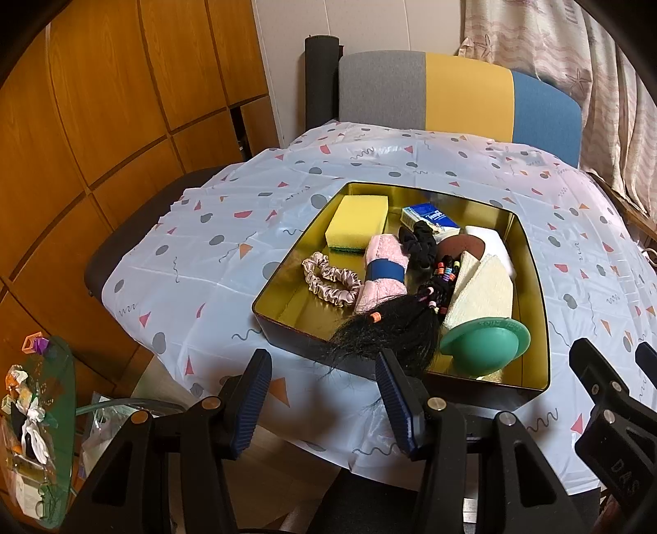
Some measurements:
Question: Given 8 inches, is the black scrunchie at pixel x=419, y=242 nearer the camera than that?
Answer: no

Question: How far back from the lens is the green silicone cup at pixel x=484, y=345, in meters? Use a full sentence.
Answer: Seen from the camera, the green silicone cup at pixel x=484, y=345 lies at a depth of 0.147 meters.

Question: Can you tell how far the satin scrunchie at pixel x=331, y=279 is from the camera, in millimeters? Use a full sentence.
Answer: The camera sees the satin scrunchie at pixel x=331, y=279 at a depth of 297 millimeters.

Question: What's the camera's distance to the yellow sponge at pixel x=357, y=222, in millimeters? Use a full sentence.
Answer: The distance between the lens and the yellow sponge at pixel x=357, y=222 is 329 millimeters.

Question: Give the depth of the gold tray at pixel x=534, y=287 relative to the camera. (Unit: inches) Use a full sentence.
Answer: The gold tray at pixel x=534, y=287 is at a depth of 8.0 inches.

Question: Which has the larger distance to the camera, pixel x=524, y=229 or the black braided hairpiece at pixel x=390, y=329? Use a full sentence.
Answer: As for pixel x=524, y=229 and the black braided hairpiece at pixel x=390, y=329, the farther away is pixel x=524, y=229.

